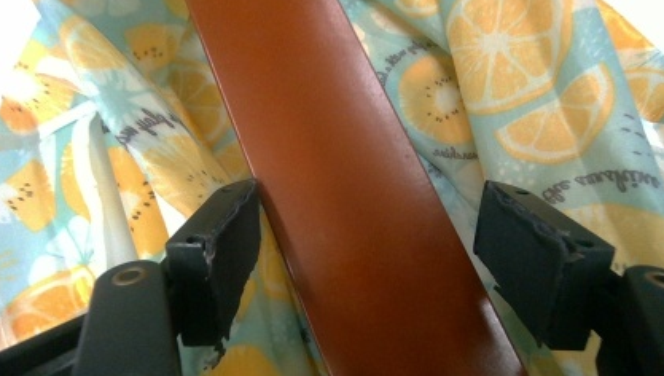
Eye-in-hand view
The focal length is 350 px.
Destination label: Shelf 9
- Which sits in front relative to the camera, pixel (346, 219) or pixel (35, 58)?
- pixel (346, 219)
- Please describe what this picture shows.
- The picture shows a smooth, reddish-brown, flat object lying on fabric printed with citrus and kiwi slices, with black gripper fingers visible on either side.
- Tell me if pixel (198, 198) is nearer to the camera than 5 cm.
- no
- Depth-wise, which is further back, pixel (620, 54) or pixel (621, 101)?
- pixel (620, 54)
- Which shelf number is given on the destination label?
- The destination label gives shelf number 9.
